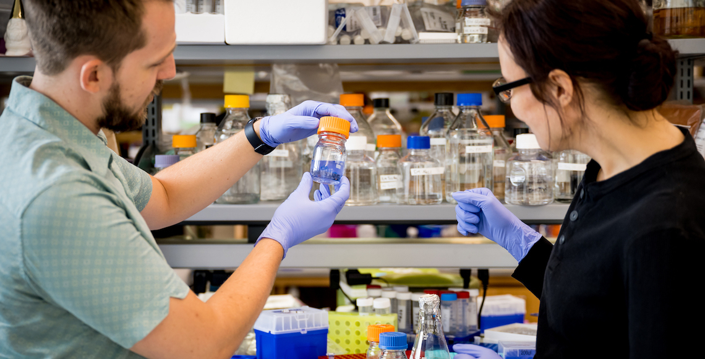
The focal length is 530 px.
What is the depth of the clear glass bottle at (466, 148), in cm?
184.8
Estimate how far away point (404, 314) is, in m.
1.887
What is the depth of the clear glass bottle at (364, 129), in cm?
185.5
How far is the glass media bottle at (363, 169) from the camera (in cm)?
189.3
